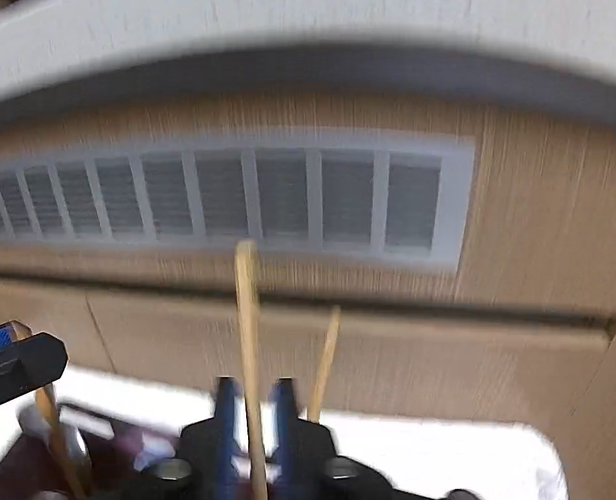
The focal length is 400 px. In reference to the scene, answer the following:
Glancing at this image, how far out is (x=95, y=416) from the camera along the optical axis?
193mm

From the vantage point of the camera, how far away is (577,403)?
0.926ft

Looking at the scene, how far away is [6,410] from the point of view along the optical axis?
0.29m

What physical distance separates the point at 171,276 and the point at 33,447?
15.6cm

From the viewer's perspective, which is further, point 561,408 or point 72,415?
point 561,408

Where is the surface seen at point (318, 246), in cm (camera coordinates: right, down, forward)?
(0.7, -0.2, 25.1)

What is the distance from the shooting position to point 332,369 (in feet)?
0.99

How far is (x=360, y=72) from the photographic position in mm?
196

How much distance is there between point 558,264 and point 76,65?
31.6 centimetres

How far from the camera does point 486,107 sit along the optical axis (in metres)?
0.19

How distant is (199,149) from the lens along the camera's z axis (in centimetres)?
22.9

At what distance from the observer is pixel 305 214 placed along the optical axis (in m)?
0.24

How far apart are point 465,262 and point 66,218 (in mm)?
286

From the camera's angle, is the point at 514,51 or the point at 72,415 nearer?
the point at 514,51

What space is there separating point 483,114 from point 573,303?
14.8 cm

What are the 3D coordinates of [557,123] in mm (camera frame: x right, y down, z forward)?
(142, -73, 188)

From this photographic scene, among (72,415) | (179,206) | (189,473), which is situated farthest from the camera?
(179,206)

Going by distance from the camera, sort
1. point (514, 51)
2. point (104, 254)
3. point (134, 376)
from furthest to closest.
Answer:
point (134, 376) → point (104, 254) → point (514, 51)

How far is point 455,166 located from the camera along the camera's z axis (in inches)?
8.38

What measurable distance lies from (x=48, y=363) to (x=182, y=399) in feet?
0.73

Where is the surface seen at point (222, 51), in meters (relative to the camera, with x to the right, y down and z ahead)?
(-0.039, -0.099, 0.180)

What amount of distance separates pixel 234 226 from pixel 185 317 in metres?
0.10

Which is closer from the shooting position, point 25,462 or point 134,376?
point 25,462
